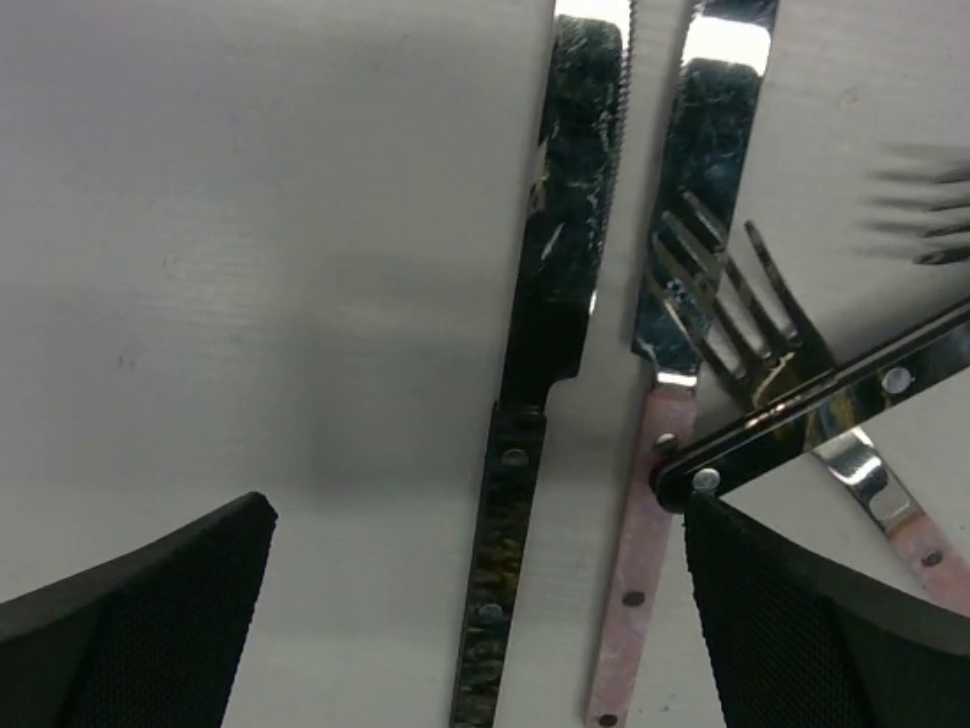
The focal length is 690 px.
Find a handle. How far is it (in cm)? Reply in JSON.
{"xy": [517, 430], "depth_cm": 16.1}
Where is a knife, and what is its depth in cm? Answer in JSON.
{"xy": [588, 74], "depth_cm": 13.2}
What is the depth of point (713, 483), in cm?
15.8
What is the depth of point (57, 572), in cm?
17.8
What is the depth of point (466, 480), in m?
0.172
